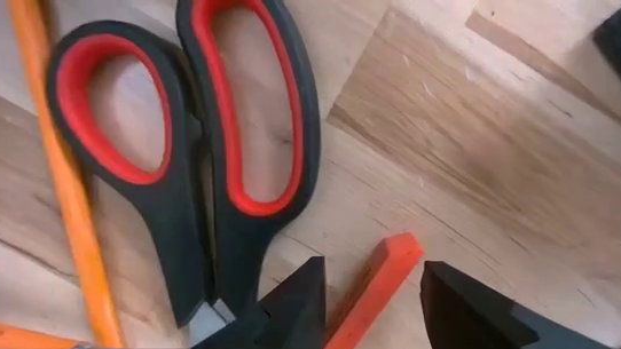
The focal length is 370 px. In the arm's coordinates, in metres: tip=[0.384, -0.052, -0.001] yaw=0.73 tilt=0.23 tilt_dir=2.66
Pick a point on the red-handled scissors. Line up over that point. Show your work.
Red-handled scissors: at (198, 149)
Where the gripper would land: (379, 266)
Gap right in the image ≈ -0.054 m
Gap up in the image ≈ 0.035 m
Image right, in the arm's axes = (cos(yaw), sin(yaw)) = (cos(0.73), sin(0.73)) = (0.745, 0.667)
Image up, in the arm's axes = (-sin(yaw), cos(yaw)) = (-0.667, 0.745)
Move = gap right × image right + gap up × image up = -0.054 × (0.745, 0.667) + 0.035 × (-0.667, 0.745) = (-0.064, -0.010) m
Target = tip + move = (0.384, -0.052) + (-0.064, -0.010) = (0.320, -0.062) m
Distance to move = √((-0.064)² + (-0.010)²) = 0.065 m
Lined up before the move (within 0.02 m)? 0.065 ≥ 0.02, so no
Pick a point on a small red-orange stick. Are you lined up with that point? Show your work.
Small red-orange stick: at (369, 299)
Where the gripper would land: (379, 266)
Gap right in the image ≈ -0.003 m
Gap up in the image ≈ -0.011 m
Image right, in the arm's axes = (cos(yaw), sin(yaw)) = (cos(0.73), sin(0.73)) = (0.745, 0.667)
Image up, in the arm's axes = (-sin(yaw), cos(yaw)) = (-0.667, 0.745)
Move = gap right × image right + gap up × image up = -0.003 × (0.745, 0.667) + (-0.011) × (-0.667, 0.745) = (0.005, -0.010) m
Target = tip + move = (0.384, -0.052) + (0.005, -0.010) = (0.389, -0.062) m
Distance to move = √(0.005² + (-0.010)²) = 0.011 m
Lined up (within 0.02 m)? 0.011 < 0.02, so yes
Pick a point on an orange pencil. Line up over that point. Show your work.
Orange pencil: at (62, 172)
Where the gripper would land: (379, 266)
Gap right in the image ≈ -0.096 m
Gap up in the image ≈ 0.028 m
Image right, in the arm's axes = (cos(yaw), sin(yaw)) = (cos(0.73), sin(0.73)) = (0.745, 0.667)
Image up, in the arm's axes = (-sin(yaw), cos(yaw)) = (-0.667, 0.745)
Move = gap right × image right + gap up × image up = -0.096 × (0.745, 0.667) + 0.028 × (-0.667, 0.745) = (-0.090, -0.043) m
Target = tip + move = (0.384, -0.052) + (-0.090, -0.043) = (0.294, -0.095) m
Distance to move = √((-0.090)² + (-0.043)²) = 0.100 m
Lined up before the move (within 0.02 m)? 0.100 ≥ 0.02, so no
